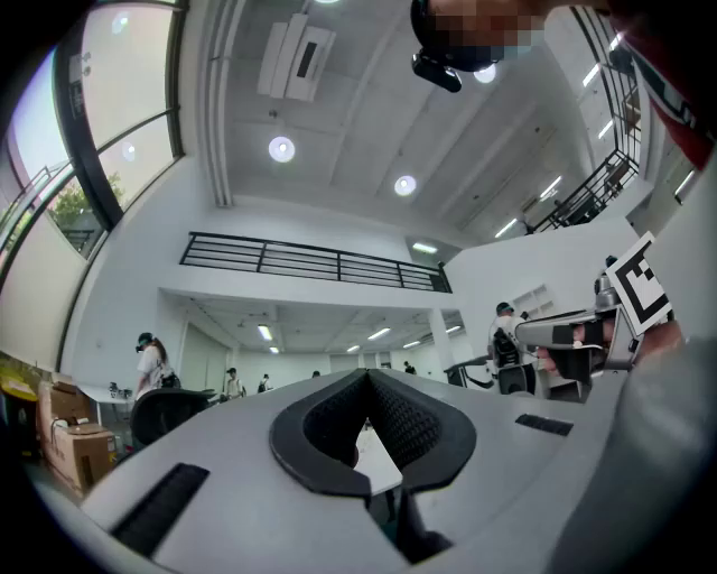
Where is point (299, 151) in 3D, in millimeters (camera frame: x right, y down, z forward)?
(-1568, -3296, 3384)

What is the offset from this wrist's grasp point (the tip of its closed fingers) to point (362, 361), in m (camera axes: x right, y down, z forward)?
(-0.051, 3.305, 6.978)

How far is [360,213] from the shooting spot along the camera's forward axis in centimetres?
425.5

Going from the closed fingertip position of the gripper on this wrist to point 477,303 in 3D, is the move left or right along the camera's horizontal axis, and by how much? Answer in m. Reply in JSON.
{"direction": "right", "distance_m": 2.584}

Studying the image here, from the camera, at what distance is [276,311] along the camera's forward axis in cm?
306.4

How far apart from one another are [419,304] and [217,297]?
3.68 metres

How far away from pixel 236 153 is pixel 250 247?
8.991ft

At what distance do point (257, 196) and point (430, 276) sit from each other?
15.860ft

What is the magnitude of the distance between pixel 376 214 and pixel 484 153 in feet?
13.28

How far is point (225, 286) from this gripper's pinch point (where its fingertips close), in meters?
2.94

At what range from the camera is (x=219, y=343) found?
4.21 metres

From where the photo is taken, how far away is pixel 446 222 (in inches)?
239.43

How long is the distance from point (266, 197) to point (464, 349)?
7802mm

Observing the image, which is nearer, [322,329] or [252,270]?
[252,270]

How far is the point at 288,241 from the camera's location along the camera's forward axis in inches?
130.27

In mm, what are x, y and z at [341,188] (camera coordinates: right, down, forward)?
(-647, -2814, 4506)

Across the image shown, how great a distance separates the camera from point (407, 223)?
4.86 m

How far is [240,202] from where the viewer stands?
10.581ft

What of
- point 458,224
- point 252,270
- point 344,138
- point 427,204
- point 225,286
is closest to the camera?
point 225,286

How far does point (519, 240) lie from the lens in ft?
8.53

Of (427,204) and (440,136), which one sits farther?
(427,204)

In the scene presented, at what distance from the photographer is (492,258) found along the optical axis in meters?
3.15

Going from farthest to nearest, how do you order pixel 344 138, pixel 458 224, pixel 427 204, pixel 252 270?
1. pixel 458 224
2. pixel 427 204
3. pixel 344 138
4. pixel 252 270

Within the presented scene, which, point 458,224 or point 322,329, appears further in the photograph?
point 458,224

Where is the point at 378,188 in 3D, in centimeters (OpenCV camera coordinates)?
(44.9, -296.5, 476.1)

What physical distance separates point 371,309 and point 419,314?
6.062ft

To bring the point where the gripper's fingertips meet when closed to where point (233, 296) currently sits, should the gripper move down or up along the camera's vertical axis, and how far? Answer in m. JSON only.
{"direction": "down", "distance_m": 0.111}
